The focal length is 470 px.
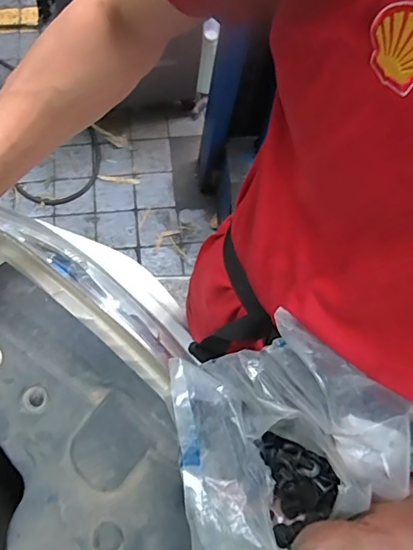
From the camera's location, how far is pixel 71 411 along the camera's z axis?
48.9 cm

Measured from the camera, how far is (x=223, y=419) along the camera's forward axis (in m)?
0.367

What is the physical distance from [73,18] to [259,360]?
32.5 cm

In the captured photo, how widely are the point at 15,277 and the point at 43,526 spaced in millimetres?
254

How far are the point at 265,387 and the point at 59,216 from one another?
1.411 metres

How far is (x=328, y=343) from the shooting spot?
376 mm

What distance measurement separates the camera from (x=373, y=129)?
0.795 ft

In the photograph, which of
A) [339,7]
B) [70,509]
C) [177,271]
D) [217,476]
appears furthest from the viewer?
[177,271]

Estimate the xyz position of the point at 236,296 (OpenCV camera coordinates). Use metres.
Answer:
(0.027, 0.019, 0.479)

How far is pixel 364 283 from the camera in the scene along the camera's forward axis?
327mm

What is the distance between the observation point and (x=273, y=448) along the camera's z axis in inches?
14.62

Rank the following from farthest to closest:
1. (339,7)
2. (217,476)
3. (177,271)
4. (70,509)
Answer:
(177,271), (70,509), (217,476), (339,7)

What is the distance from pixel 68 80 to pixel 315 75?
0.230 meters

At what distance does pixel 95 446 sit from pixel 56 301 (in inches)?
6.24

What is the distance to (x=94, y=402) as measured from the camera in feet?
1.637

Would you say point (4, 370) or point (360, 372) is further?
point (4, 370)

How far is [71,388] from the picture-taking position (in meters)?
0.498

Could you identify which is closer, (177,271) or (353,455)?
(353,455)

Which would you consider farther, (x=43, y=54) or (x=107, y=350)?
(x=107, y=350)

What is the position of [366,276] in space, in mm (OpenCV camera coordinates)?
(101, -1, 321)

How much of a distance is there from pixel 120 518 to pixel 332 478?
0.761 ft

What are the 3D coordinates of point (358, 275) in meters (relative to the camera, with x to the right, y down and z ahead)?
(0.099, -0.002, 0.327)

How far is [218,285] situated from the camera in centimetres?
50.1
